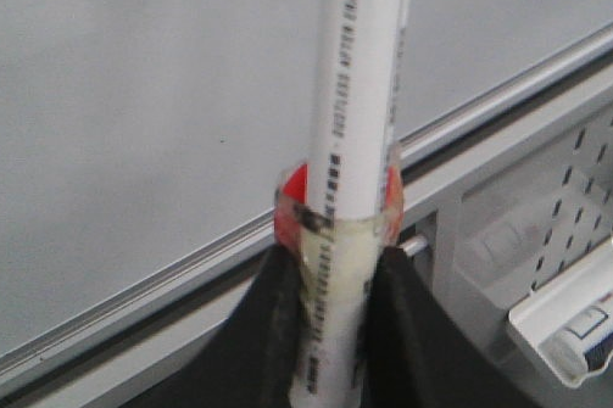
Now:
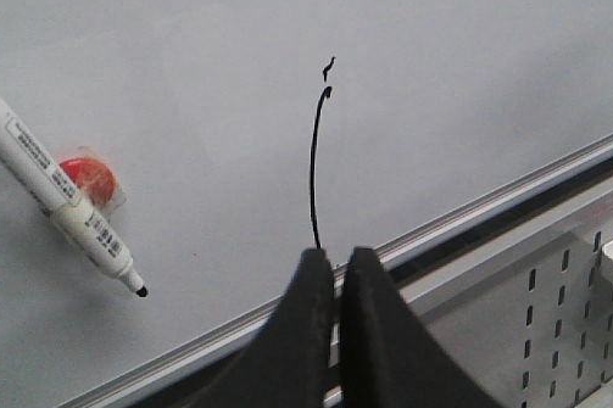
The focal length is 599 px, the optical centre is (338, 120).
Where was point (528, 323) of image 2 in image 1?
[564, 183]
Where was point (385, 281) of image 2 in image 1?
on the gripper
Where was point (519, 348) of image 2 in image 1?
[549, 208]
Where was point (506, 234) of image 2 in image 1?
[567, 92]
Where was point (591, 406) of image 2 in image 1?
[599, 255]
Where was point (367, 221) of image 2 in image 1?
[427, 85]
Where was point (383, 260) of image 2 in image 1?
[440, 131]
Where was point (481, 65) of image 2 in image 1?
out of view
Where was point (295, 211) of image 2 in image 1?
hidden
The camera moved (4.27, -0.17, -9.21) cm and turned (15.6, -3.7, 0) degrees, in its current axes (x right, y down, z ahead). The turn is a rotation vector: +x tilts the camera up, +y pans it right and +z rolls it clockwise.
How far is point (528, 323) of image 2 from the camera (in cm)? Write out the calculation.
Same point in image 1: (564, 183)
Lens distortion: small
Corrected for the turn = (564, 183) rotated by (-15.6, 3.7, 0) degrees = (628, 362)
Parallax in x = 628 - 528 = 100 px
Pixels from centre = 628 - 338 = 290 px
Depth = (focal length · move right - pixels from centre · move ahead) / parallax = (599 · 4.27 - 290 · (-9.21)) / 100 = (2557.73 - (-2670.9)) / 100 = 5228.63 / 100 = 52.3 cm
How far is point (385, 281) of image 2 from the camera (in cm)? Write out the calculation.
Same point in image 1: it moves with the camera, so can't triangulate
Depth by eye ≈ 9.6 cm
